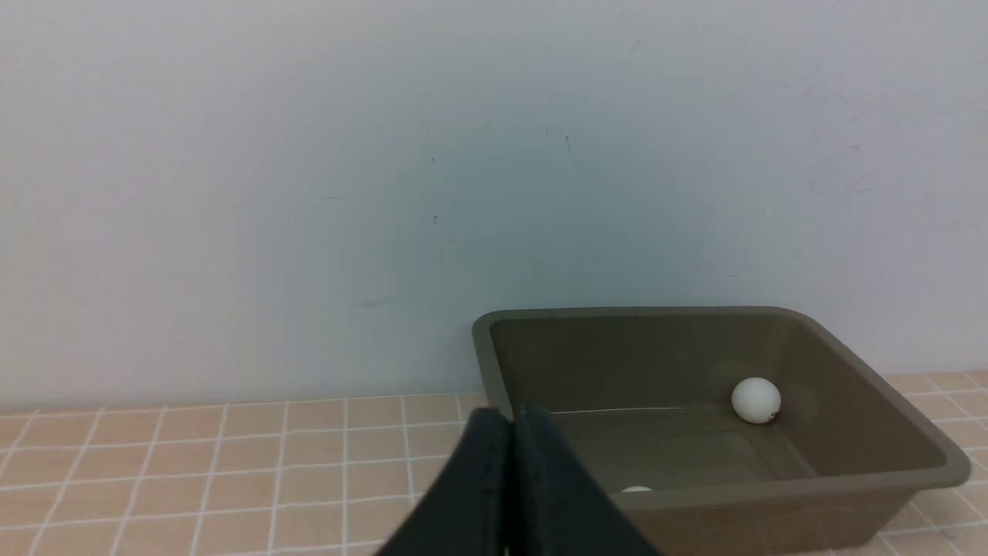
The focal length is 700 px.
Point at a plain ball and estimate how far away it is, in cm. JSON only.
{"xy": [756, 398], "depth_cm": 59.8}
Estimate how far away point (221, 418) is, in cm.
56.9
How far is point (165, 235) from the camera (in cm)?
51.3
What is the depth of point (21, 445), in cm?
52.2
